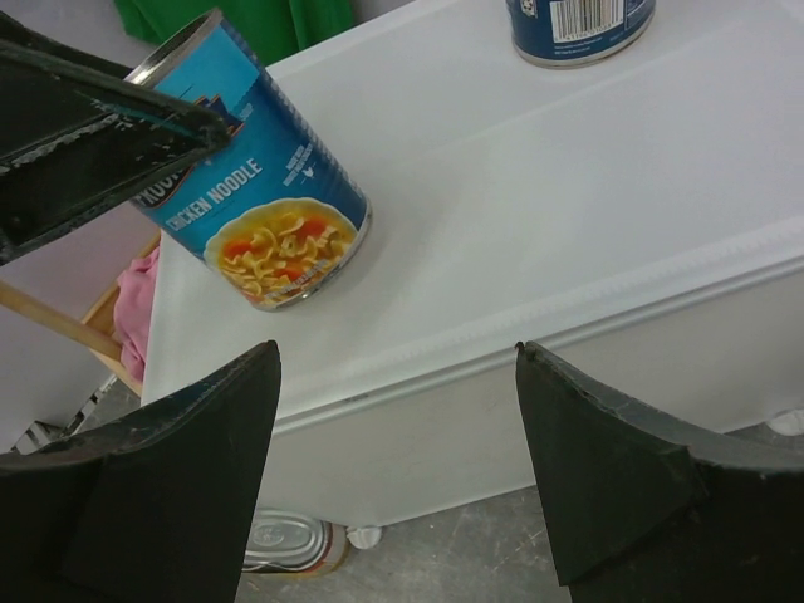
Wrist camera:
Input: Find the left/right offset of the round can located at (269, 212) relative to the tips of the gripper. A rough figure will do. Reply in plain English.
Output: The horizontal offset in the image from the tool tip to the round can located at (269, 212) is 0.05 meters left.
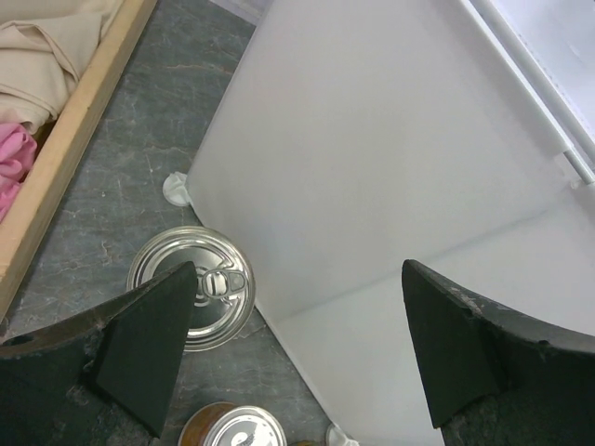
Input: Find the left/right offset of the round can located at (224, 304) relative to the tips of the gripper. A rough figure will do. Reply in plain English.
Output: The horizontal offset in the image from the tool tip to the round can located at (224, 304) is 0.05 meters left.
